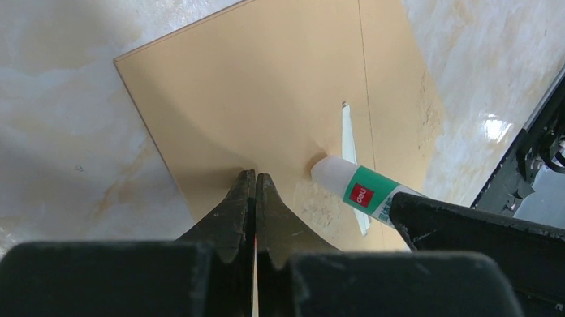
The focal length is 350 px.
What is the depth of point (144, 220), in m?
0.129
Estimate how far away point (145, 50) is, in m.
0.110
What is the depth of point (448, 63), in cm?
22.6
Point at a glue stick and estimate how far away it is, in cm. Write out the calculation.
Location: (365, 189)
Endpoints: (353, 206), (371, 170)
Size in the image = sqrt((371 - 353)^2 + (206 - 170)^2) = 40 px
True size ≈ 1.8 cm
Depth = focal length * true size / size in the image = 350 * 1.8 / 40 = 15.8 cm
